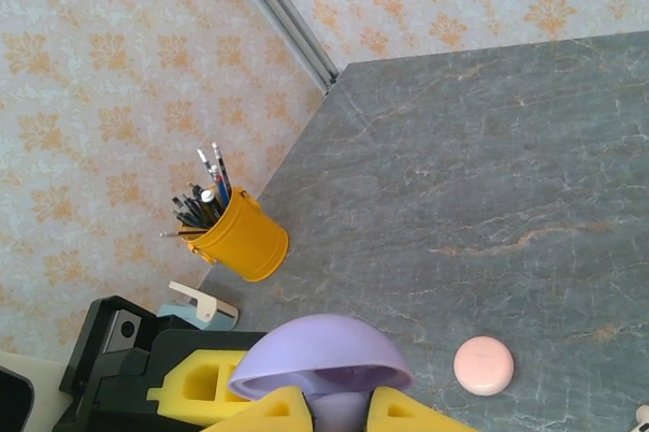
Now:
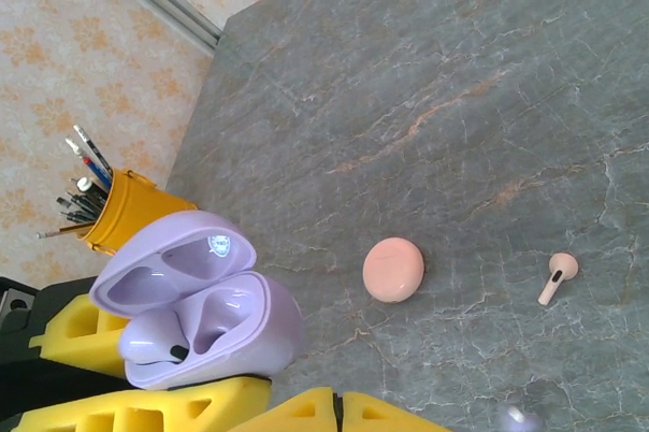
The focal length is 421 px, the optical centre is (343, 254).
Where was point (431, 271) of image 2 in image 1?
[518, 377]
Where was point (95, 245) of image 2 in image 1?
[195, 248]
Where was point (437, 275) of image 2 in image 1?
[523, 383]
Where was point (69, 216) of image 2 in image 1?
[179, 215]
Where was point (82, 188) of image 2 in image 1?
[204, 199]
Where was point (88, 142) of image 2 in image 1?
[219, 159]
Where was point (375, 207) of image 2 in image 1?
[472, 300]
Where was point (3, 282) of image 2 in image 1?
moved
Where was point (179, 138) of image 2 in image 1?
[274, 156]
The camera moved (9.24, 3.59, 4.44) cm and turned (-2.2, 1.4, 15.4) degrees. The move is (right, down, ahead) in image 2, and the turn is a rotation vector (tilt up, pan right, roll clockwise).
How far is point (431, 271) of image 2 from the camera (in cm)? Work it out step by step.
Match in image 1: (518, 377)
Lens distortion: small
With the camera's turn undone = (518, 377) rotated by (2.2, -1.4, -15.4) degrees = (528, 310)
Disparity in x = 528 − 431 = 97 px
Pixels from centre = 528 − 343 = 185 px
Depth = (focal length × move right − pixels from centre × move ahead) ÷ disparity = (421 × 9.24 − 185 × 4.44) ÷ 97 = (3890.04 − 821.4) ÷ 97 = 3068.64 ÷ 97 = 31.6 cm
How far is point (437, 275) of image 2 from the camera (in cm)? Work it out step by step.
Match in image 1: (523, 383)
Lens distortion: small
With the camera's turn undone = (523, 383) rotated by (2.2, -1.4, -15.4) degrees = (535, 315)
Disparity in x = 535 − 437 = 98 px
Pixels from centre = 535 − 343 = 192 px
Depth = (focal length × move right − pixels from centre × move ahead) ÷ disparity = (421 × 9.24 − 192 × 4.44) ÷ 98 = (3890.04 − 852.48) ÷ 98 = 3037.56 ÷ 98 = 31.0 cm
